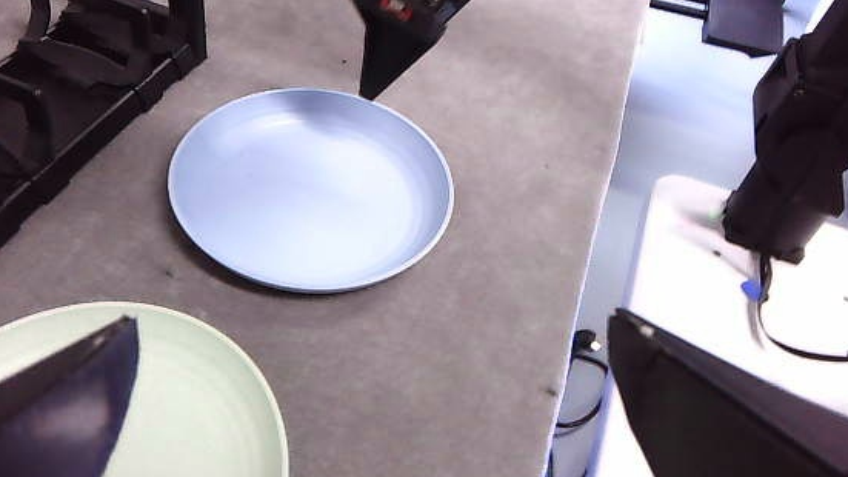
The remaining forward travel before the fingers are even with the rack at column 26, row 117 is 34 centimeters.
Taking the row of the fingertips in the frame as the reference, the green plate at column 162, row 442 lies below it.
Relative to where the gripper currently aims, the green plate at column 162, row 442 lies 11 centimeters left and 18 centimeters down.
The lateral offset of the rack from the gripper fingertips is 23 centimeters left.
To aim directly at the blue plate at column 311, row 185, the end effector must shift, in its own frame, down.
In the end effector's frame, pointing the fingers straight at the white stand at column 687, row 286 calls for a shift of 22 centimeters right and 16 centimeters down.
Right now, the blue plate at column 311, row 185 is 40 centimeters from the gripper tips.
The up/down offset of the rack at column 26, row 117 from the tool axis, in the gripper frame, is 4 centimeters down.
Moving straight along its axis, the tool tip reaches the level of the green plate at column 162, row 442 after 20 centimeters.
